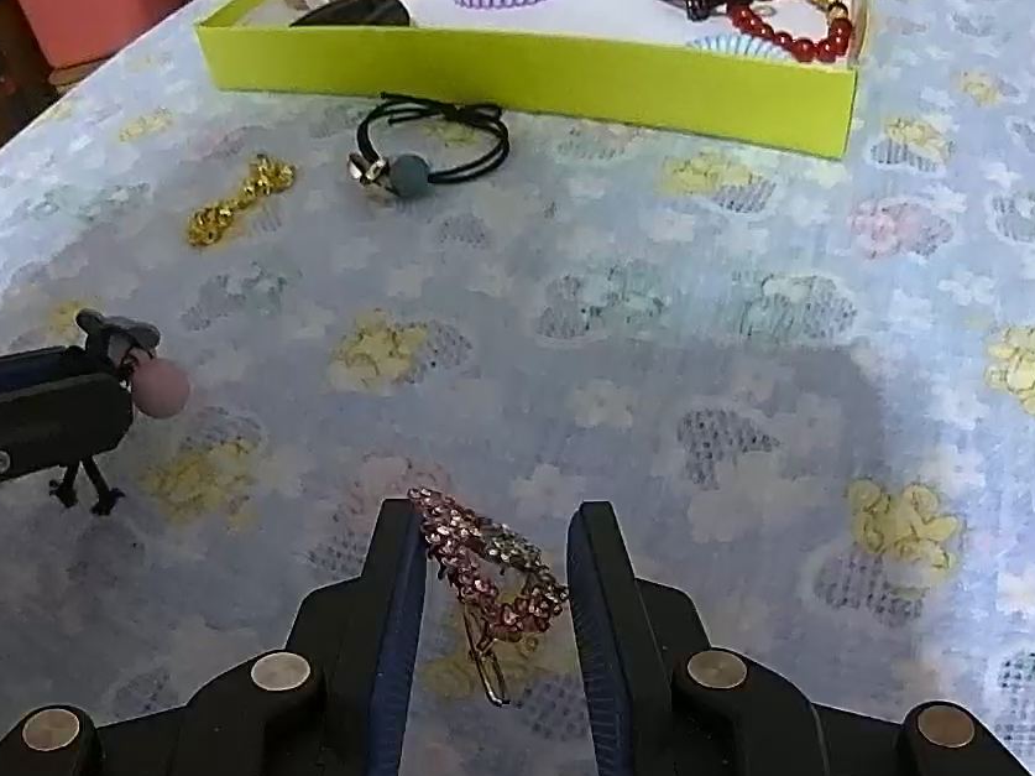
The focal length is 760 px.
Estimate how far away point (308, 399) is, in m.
0.191
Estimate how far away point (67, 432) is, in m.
0.149
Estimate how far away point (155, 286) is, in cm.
23.4
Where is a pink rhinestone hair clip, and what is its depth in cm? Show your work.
Pixel: (464, 540)
Opposite edges: (456, 597), (546, 562)
Apparent size = √((546 − 456)² + (597 − 562)²) = 97 px
Real size ≈ 1.7 cm
Distance = focal length × real size ÷ apparent size = 760 × 1.7 ÷ 97 = 13.3 cm
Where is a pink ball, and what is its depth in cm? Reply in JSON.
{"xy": [161, 389], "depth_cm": 17.6}
